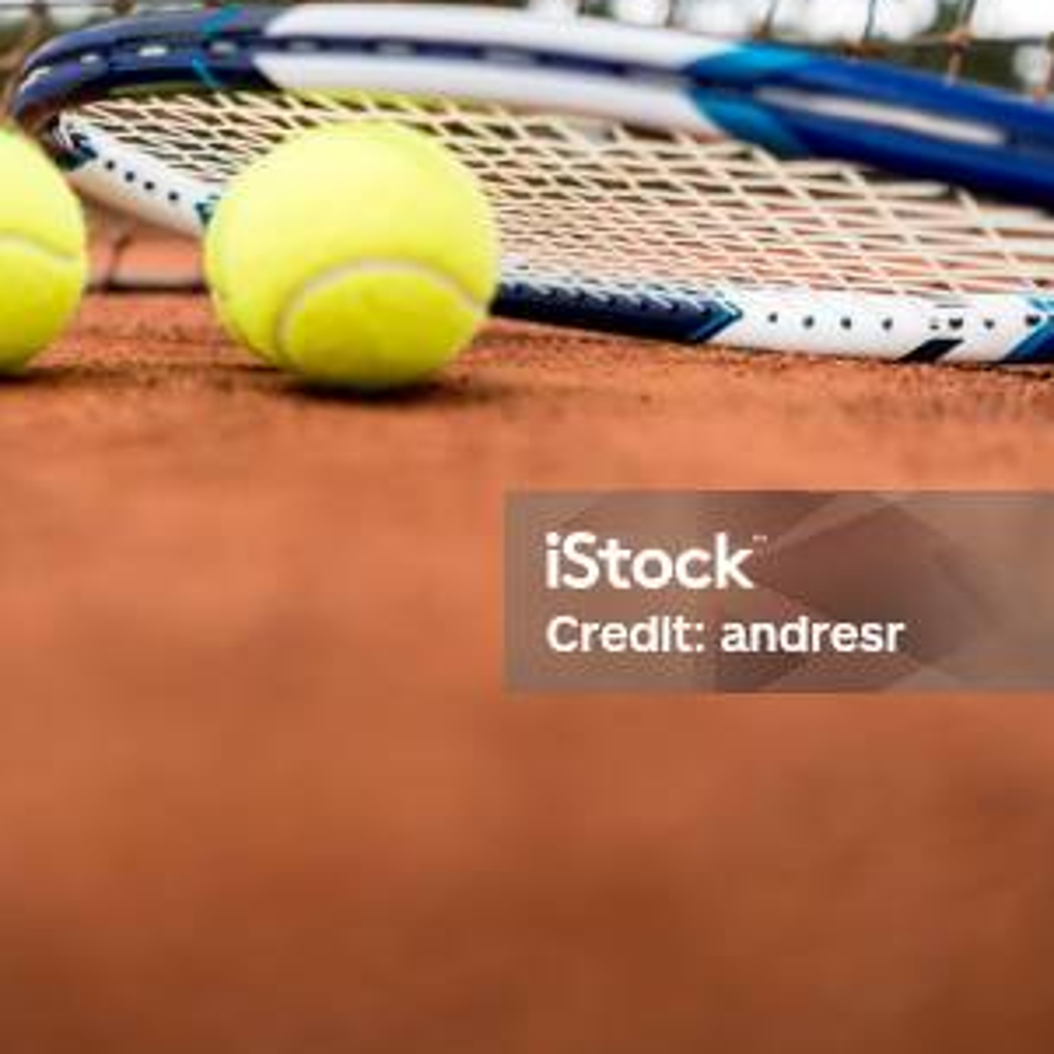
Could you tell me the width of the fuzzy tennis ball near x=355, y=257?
2.6 inches
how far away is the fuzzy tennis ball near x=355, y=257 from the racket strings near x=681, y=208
4.5 inches
